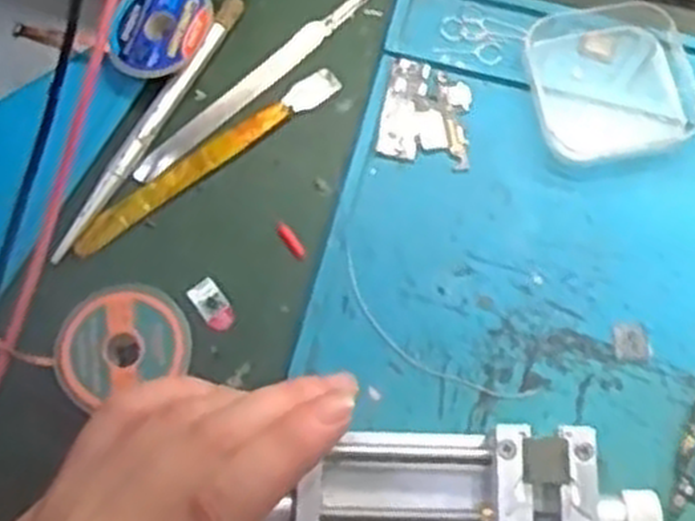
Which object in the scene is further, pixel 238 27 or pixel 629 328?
pixel 238 27

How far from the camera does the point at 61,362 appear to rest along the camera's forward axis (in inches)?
14.09

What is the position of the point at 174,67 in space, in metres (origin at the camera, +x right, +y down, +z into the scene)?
(-0.068, -0.077, 0.390)

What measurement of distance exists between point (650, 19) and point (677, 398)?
0.500ft

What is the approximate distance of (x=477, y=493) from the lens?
1.135 ft

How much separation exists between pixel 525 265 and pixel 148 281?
0.467 ft

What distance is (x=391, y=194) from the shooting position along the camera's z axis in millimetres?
386

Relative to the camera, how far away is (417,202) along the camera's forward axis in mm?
385

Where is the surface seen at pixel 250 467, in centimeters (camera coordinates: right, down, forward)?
(-2.6, 5.7, 28.3)

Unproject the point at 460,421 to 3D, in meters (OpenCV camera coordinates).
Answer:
(0.041, 0.057, 0.359)

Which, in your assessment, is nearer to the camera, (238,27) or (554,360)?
(554,360)

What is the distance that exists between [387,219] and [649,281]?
10.3cm

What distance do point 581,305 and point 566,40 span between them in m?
0.110

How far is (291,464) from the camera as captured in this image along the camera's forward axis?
11.32 inches

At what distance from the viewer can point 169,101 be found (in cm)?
39.4

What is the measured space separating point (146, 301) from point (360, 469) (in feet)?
0.319

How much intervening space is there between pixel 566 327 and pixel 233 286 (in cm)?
12.6

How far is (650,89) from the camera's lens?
39.2 centimetres

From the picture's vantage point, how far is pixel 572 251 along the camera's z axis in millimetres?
379

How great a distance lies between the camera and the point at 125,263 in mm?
379
